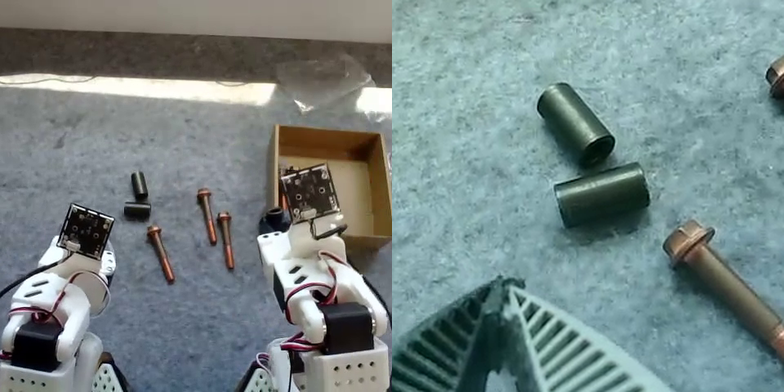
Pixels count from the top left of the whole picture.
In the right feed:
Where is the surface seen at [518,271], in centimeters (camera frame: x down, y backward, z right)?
(2.9, -21.8, -2.7)

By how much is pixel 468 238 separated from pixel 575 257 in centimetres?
4.5

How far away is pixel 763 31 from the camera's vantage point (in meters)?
0.259

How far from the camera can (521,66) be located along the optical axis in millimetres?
265

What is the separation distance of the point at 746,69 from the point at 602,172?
0.082 meters

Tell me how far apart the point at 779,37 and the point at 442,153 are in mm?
156

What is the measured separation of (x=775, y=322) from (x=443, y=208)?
5.29 inches

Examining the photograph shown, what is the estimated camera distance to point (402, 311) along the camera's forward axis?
21.5 cm

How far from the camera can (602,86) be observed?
25.5 centimetres

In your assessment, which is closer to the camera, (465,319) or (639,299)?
(465,319)

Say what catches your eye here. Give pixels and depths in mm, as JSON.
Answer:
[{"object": "sleeves", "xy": [576, 123], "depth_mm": 229}]

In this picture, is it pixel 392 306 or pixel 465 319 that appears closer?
pixel 465 319

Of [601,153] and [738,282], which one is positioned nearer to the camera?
[738,282]

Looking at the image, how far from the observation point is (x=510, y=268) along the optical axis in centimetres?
21.9

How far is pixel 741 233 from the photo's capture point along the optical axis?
0.217m

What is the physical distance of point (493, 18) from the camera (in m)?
0.282

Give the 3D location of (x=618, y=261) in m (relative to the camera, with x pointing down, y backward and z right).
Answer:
(0.025, -0.216, 0.011)

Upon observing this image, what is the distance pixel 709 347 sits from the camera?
199 mm
